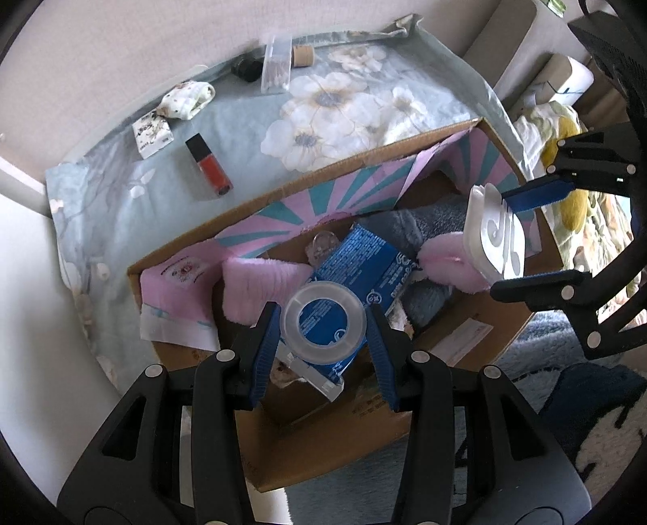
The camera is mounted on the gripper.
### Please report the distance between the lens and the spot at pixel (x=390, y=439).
About 109 mm.

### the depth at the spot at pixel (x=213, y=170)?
About 245 mm.

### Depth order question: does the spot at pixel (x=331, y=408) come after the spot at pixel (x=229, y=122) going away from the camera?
No.

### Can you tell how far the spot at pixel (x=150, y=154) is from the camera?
About 256 mm.

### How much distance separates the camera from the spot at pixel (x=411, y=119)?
About 304 mm.

